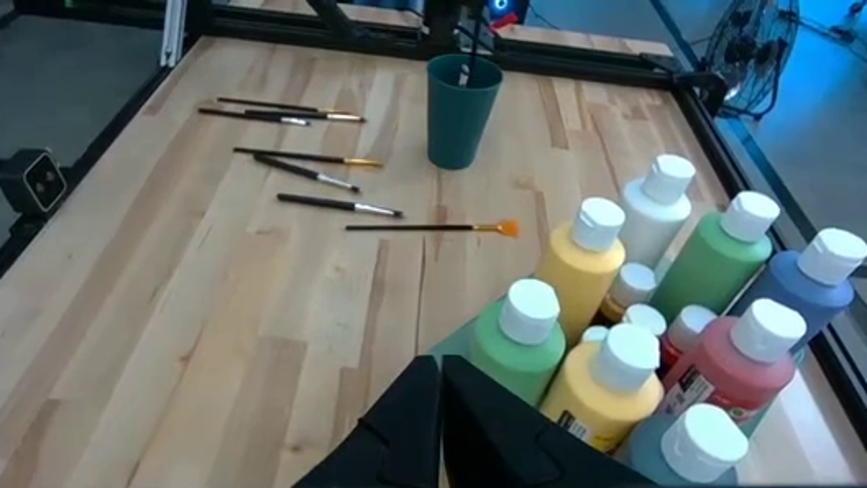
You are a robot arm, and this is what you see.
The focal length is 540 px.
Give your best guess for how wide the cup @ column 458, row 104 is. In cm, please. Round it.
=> 7 cm.
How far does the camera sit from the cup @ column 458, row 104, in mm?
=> 566 mm.
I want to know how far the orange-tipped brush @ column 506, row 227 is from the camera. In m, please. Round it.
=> 0.56 m.
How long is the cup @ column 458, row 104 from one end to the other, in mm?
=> 122 mm.
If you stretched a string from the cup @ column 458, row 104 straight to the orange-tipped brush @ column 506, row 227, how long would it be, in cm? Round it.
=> 14 cm.
